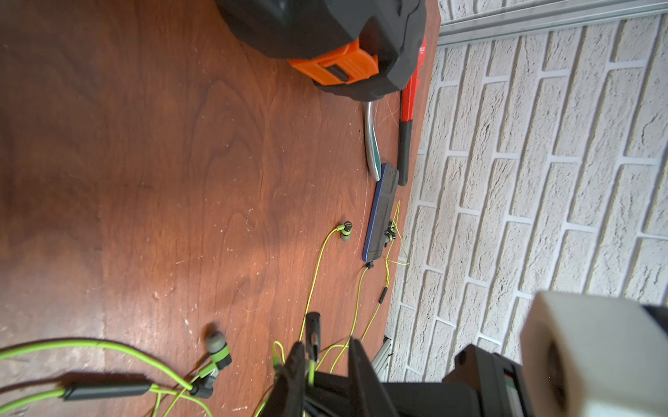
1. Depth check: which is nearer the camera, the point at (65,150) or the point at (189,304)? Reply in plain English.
In the comparison between the point at (65,150) and the point at (189,304), the closer to the camera is the point at (65,150).
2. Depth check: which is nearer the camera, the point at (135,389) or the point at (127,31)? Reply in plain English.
In the comparison between the point at (135,389) and the point at (127,31), the closer to the camera is the point at (127,31).
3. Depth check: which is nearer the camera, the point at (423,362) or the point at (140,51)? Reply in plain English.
In the comparison between the point at (423,362) and the point at (140,51), the closer to the camera is the point at (140,51).
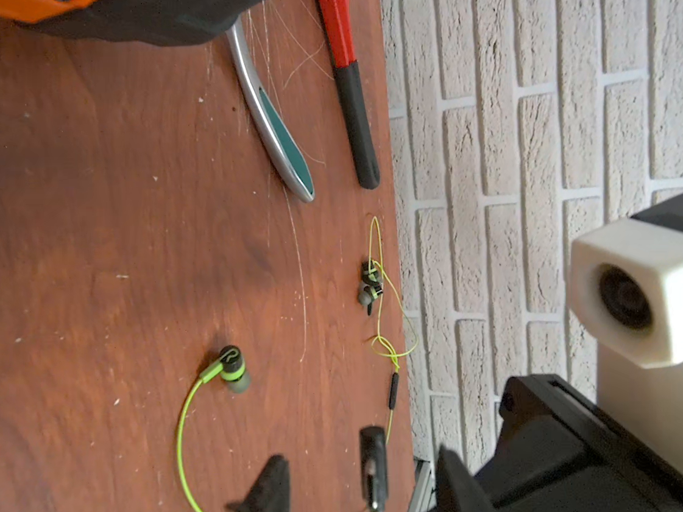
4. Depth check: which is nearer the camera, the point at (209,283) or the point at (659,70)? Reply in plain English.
In the comparison between the point at (209,283) and the point at (659,70), the closer to the camera is the point at (209,283).
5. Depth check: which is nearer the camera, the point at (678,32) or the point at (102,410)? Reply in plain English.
In the comparison between the point at (678,32) and the point at (102,410), the closer to the camera is the point at (102,410).
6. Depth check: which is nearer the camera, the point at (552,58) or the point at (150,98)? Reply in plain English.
In the comparison between the point at (552,58) and the point at (150,98), the closer to the camera is the point at (150,98).
